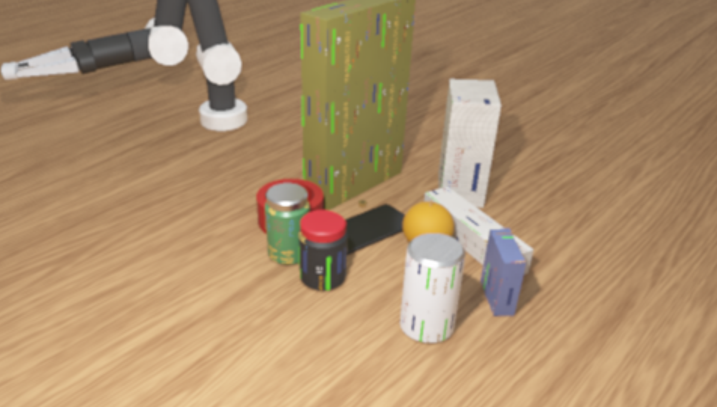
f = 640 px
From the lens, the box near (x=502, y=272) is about 798 mm away.
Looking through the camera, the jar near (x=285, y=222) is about 866 mm away.
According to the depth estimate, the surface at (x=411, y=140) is 1266 mm from the camera.
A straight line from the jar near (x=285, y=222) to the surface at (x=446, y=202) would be 264 mm long.
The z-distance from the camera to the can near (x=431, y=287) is 738 mm.
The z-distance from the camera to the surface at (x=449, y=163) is 1024 mm.
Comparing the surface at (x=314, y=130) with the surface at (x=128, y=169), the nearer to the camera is the surface at (x=314, y=130).
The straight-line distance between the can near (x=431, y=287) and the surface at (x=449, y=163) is 331 mm.
